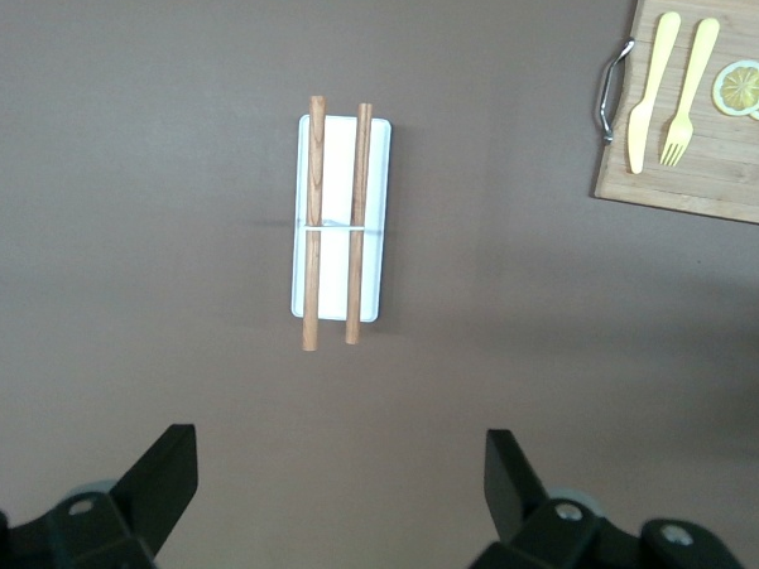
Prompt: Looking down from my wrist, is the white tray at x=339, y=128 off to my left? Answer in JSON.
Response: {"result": true}

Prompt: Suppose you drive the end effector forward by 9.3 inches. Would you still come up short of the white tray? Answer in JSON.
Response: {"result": true}

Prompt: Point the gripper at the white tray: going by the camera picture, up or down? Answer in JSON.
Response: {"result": "up"}

